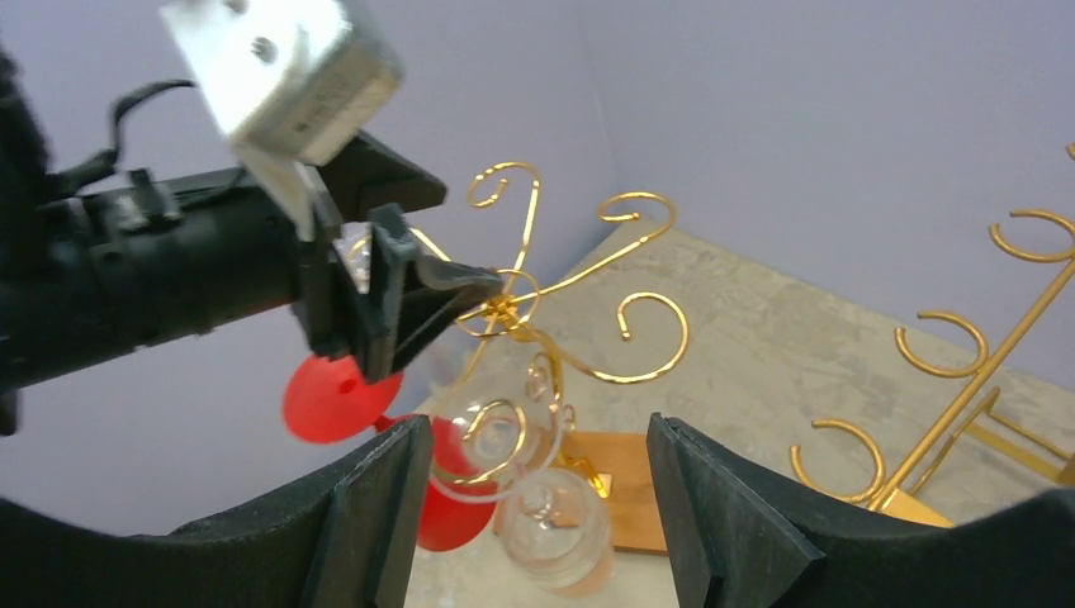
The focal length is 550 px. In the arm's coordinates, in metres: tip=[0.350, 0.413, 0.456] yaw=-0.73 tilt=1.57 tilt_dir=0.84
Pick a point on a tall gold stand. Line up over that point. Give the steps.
Tall gold stand: at (886, 499)
Spot straight below the gripper: below the picture
Offset right in the picture ≈ 0.183 m
Offset up in the picture ≈ 0.117 m
Picture right, in the arm's axes = (cos(yaw), sin(yaw)) = (cos(-0.73), sin(-0.73)) = (0.745, -0.667)
Picture up, in the arm's axes = (-sin(yaw), cos(yaw)) = (0.667, 0.745)
Move = offset right × picture right + offset up × picture up = 0.183 × (0.745, -0.667) + 0.117 × (0.667, 0.745) = (0.214, -0.035) m
Target = tip + move = (0.350, 0.413) + (0.214, -0.035) = (0.564, 0.378) m
Length of the move = √(0.214² + (-0.035)²) = 0.217 m
Lined up to begin with (within 0.02 m)? 0.217 ≥ 0.02, so no
